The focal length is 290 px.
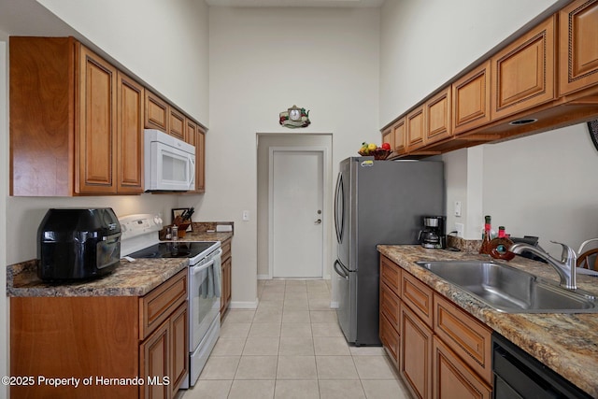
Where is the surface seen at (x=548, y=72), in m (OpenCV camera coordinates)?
(1.02, -0.52, 1.19)

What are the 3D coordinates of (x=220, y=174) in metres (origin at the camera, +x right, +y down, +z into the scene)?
(-0.93, -0.30, 3.46)

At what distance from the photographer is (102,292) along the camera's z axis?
1.37m

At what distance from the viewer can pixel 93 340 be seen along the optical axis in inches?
54.3

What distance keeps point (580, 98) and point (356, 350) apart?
7.48 ft

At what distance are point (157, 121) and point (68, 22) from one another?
97 cm

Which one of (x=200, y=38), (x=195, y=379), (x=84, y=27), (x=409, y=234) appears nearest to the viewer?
(x=84, y=27)

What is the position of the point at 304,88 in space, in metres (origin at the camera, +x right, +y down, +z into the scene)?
(0.06, -1.32, 3.45)

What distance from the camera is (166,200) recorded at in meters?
3.16

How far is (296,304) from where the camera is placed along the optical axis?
3.56 metres

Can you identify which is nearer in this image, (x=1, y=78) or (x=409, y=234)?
(x=1, y=78)

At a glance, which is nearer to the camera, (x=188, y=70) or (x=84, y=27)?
(x=84, y=27)

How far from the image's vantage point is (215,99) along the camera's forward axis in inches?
136

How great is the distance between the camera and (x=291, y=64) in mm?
3434

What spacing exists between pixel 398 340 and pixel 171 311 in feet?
5.05

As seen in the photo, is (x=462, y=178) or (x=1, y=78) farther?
(x=462, y=178)

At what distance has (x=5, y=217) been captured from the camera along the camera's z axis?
139 cm

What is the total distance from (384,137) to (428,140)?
3.87 ft

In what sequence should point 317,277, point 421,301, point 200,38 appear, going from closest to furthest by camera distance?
point 421,301, point 200,38, point 317,277

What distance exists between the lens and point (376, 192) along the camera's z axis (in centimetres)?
252

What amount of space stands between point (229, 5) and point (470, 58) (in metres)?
2.84

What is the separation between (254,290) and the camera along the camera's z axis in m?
3.46

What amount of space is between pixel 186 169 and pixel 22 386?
172cm
